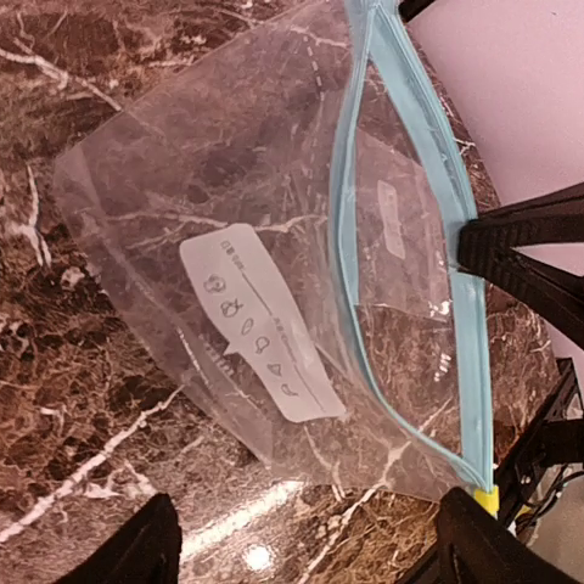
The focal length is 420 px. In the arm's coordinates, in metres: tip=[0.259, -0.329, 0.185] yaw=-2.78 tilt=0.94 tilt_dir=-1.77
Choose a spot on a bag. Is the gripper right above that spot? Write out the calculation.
Bag: at (250, 149)
Going straight down, the gripper lands at: (140, 461)
Error right in the picture ≈ 0.065 m
Error up in the picture ≈ 0.246 m
Picture right, in the arm's axes = (cos(yaw), sin(yaw)) = (cos(-2.78), sin(-2.78)) = (-0.935, -0.354)
Picture up, in the arm's axes = (-sin(yaw), cos(yaw)) = (0.354, -0.935)
Move = error right × picture right + error up × picture up = 0.065 × (-0.935, -0.354) + 0.246 × (0.354, -0.935) = (0.026, -0.253) m
New position = tip + move = (0.259, -0.329) + (0.026, -0.253) = (0.285, -0.582) m
Distance to move = √(0.026² + (-0.253)²) = 0.254 m
Lined up (within 0.02 m)? 0.254 ≥ 0.02, so no
